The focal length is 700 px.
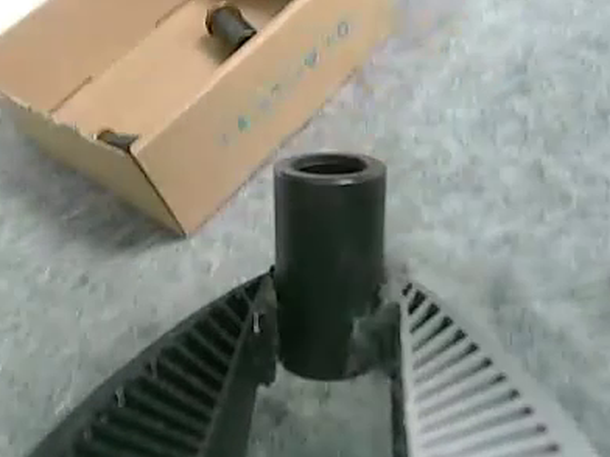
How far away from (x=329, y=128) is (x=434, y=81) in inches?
2.03

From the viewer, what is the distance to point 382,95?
0.31 meters

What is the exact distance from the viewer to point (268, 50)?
0.924 feet

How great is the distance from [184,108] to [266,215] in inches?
2.16

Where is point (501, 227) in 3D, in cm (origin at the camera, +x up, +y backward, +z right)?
(0.0, -24.6, 6.9)

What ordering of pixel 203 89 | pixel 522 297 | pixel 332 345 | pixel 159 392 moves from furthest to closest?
pixel 203 89, pixel 522 297, pixel 332 345, pixel 159 392

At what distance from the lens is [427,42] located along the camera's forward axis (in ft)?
1.08

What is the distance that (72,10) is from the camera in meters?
0.37

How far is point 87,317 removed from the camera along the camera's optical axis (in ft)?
0.91

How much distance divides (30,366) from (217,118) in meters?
0.12

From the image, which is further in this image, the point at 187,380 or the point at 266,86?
the point at 266,86

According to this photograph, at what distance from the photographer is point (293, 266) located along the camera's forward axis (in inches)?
4.71

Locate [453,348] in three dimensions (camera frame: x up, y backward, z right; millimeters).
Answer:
(-18, -107, 23)

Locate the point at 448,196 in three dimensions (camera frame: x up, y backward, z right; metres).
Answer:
(0.012, -0.262, 0.054)

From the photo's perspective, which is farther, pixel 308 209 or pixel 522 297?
pixel 522 297

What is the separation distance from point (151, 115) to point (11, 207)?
0.08 m

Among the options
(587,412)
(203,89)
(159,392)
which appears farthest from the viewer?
(203,89)

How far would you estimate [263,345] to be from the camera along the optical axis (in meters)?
0.12

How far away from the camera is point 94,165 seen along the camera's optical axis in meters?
0.30

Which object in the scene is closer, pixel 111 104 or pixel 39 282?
pixel 39 282

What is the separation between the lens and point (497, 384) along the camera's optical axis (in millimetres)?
99

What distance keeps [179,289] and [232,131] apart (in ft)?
0.22

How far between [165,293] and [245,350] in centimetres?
16.6
